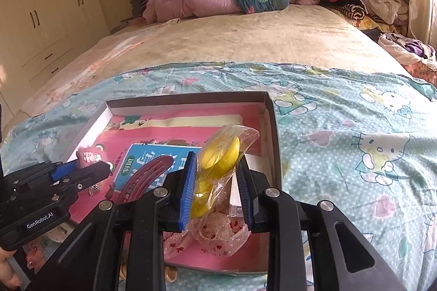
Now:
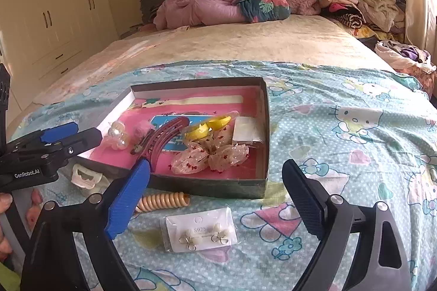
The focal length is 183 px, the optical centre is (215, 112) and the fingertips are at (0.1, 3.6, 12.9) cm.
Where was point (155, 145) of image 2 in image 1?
[131, 194]
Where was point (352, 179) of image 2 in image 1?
[375, 240]
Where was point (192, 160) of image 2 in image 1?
[177, 237]
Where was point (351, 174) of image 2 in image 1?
[375, 232]
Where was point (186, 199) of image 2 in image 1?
[173, 273]
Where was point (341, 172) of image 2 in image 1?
[365, 233]
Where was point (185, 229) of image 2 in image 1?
out of view
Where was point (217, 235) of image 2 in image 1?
out of view
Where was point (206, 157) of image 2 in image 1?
[195, 231]
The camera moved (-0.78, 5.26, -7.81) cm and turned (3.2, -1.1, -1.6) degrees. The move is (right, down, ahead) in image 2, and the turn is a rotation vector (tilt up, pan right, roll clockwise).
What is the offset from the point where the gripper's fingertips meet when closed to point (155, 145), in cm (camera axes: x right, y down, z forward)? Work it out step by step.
Match in image 1: (131, 194)
Lens distortion: too large to triangulate
Depth by eye ~ 23.2 cm
Right of the camera ~ -8.1 cm
Down from the camera ~ 4.5 cm
Offset = (right, down, depth) - fingertips = (-8.1, 4.5, 23.2) - (0.1, 3.6, 12.9) = (-8.2, 0.9, 10.3) cm
Between the fingers? no
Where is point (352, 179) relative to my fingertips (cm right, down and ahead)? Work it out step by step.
Match in image 1: (375, 240)
Lens distortion: too large to triangulate
Depth by eye ~ 15.6 cm
Right of the camera ~ 15.6 cm
Down from the camera ~ 7.7 cm
Offset = (right, down, depth) - fingertips = (15.6, 7.7, 15.6) - (0.1, 3.6, 12.9) = (15.5, 4.1, 2.7) cm
Between the fingers? no
